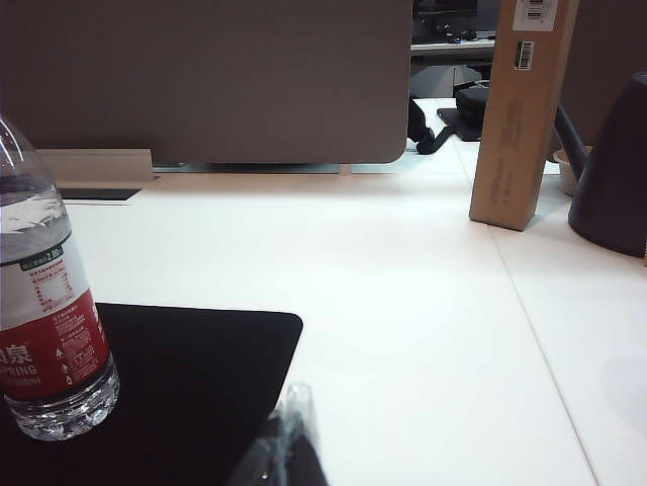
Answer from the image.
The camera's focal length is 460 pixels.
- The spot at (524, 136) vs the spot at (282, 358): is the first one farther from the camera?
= Yep.
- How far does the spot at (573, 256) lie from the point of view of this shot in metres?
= 0.496
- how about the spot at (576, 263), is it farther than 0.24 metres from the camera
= Yep.
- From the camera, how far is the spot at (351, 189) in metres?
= 0.707
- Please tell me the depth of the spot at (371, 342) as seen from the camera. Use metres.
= 0.375
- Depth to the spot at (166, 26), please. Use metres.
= 0.681
